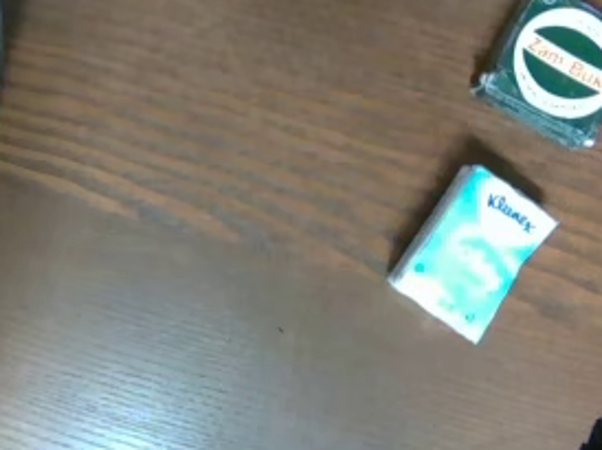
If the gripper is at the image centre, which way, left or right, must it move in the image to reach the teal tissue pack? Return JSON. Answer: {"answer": "right"}
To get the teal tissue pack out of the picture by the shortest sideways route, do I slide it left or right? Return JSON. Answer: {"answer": "right"}
